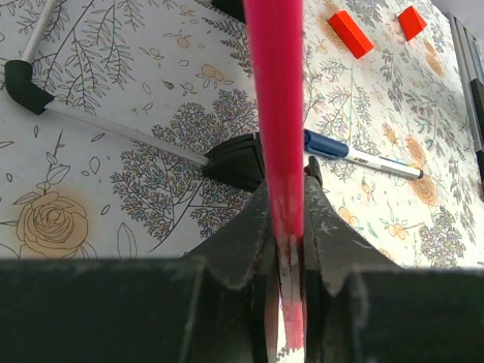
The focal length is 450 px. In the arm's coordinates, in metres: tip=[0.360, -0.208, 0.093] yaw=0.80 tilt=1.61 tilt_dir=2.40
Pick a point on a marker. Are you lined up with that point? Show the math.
Marker: at (322, 146)
Going straight down, the gripper lands at: (172, 274)
Offset right in the image: about 0.087 m
Offset up in the image: about 0.116 m
Image right, in the arm's axes = (cos(yaw), sin(yaw)) = (cos(0.80), sin(0.80)) = (0.697, 0.717)
Image up, in the arm's axes = (-sin(yaw), cos(yaw)) = (-0.717, 0.697)
Move = offset right * image right + offset up * image up = 0.087 * (0.697, 0.717) + 0.116 * (-0.717, 0.697) = (-0.023, 0.143) m
New position = tip + move = (0.360, -0.208) + (-0.023, 0.143) = (0.337, -0.065) m
Length of the move = sqrt((-0.023)^2 + 0.143^2) = 0.145 m
Lined up (within 0.02 m)? 0.145 >= 0.02, so no
